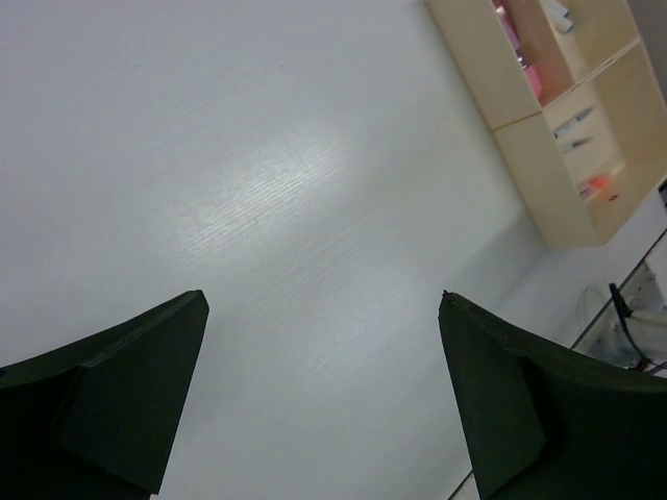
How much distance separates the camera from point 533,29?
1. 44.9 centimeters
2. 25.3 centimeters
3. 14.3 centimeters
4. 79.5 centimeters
1

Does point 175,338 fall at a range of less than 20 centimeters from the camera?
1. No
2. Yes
2

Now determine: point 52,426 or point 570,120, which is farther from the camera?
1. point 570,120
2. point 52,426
1

